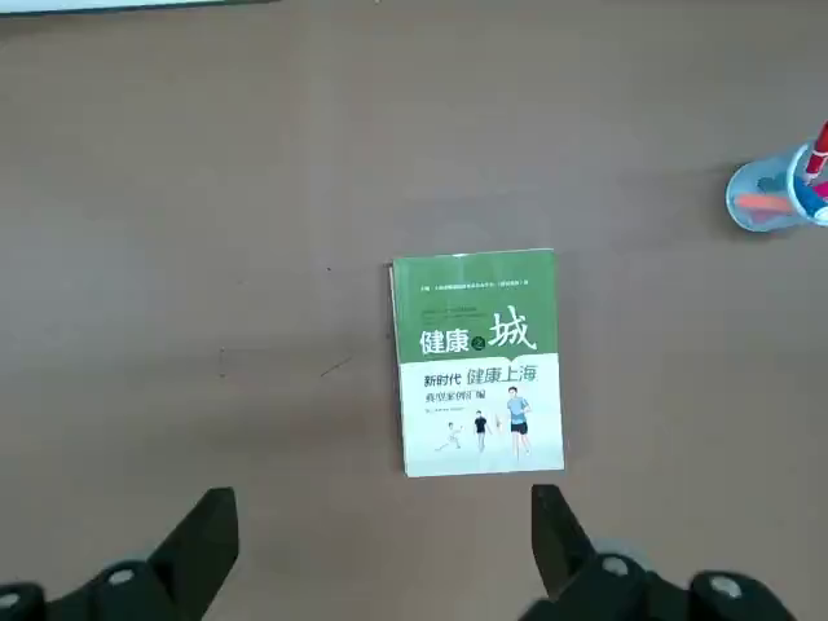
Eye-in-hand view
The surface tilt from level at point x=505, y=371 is 1°.
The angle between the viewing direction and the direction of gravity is 3°.
